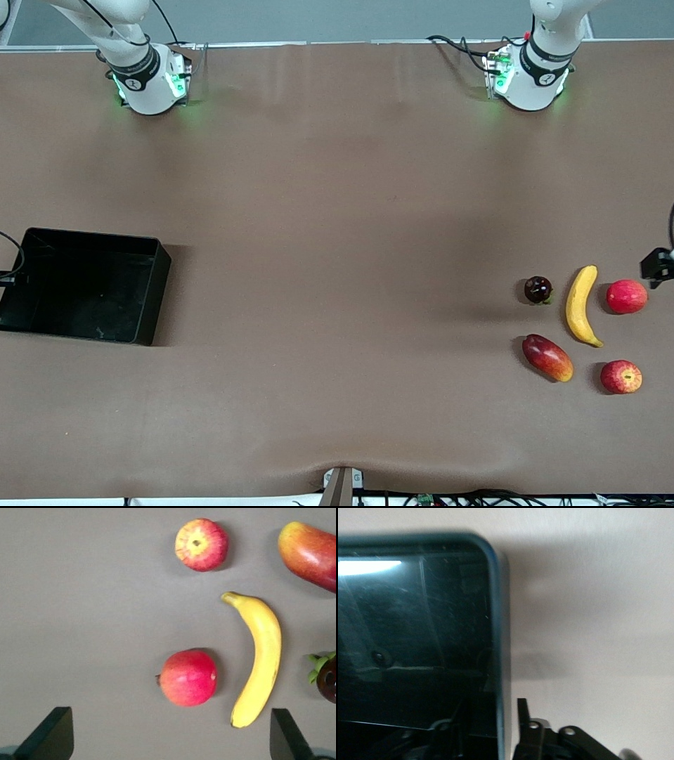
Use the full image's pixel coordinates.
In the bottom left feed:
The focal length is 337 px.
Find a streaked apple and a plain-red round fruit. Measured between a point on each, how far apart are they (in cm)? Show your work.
Streaked apple: at (201, 544), depth ≈ 42.7 cm
Plain-red round fruit: at (188, 678), depth ≈ 44.0 cm
Difference across the image ≈ 17.3 cm
Depth difference = 44.0 − 42.7 = 1.3 cm
Straight-line distance = √(difference across the image² + depth difference²) = √(17.3² + 1.3²) = 17.3 cm
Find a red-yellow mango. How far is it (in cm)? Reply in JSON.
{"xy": [324, 558], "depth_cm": 39.3}
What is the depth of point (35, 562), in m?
0.570
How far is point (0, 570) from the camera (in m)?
0.590
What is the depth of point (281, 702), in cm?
47.5
